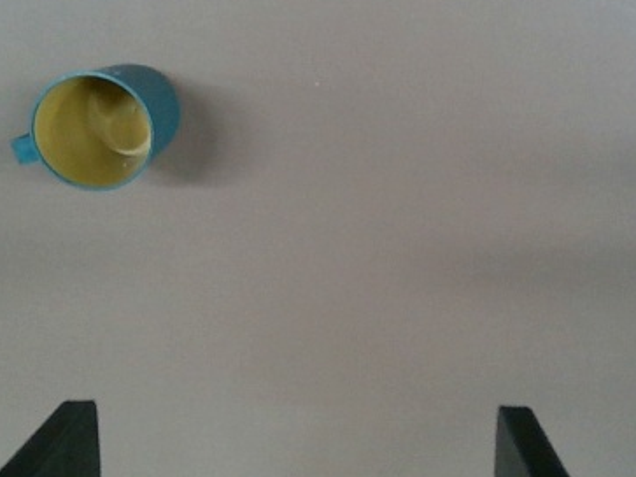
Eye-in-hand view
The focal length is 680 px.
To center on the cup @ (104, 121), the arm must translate left.
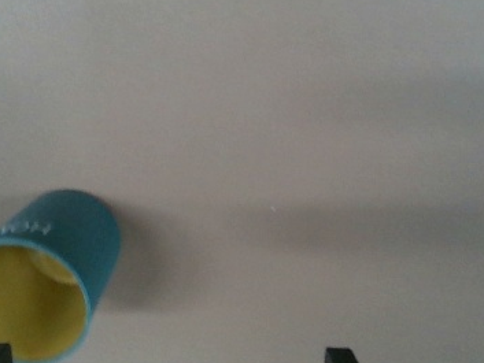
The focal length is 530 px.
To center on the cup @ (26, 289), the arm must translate left.
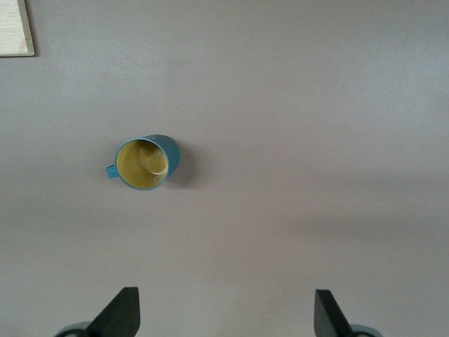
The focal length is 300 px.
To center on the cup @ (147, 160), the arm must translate left.
